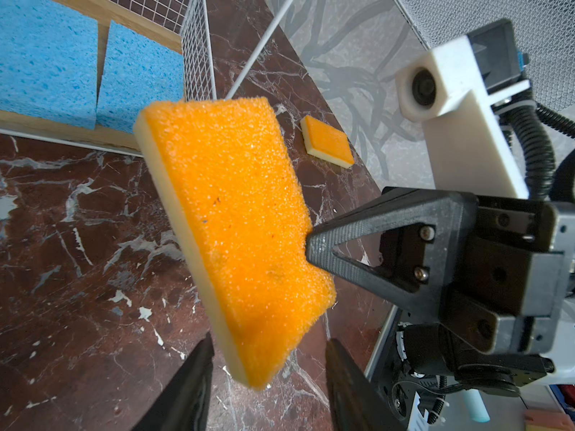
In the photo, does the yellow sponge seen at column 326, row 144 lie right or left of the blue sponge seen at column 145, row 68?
Right.

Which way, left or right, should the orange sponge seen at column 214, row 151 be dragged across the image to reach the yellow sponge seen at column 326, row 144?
Right.

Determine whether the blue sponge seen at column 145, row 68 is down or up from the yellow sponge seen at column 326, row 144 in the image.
Up.

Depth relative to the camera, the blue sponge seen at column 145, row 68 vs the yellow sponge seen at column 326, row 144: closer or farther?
Closer.

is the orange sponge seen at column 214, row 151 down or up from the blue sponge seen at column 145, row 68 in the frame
Down.

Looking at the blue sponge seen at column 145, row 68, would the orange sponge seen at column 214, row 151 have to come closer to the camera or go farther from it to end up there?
Farther.

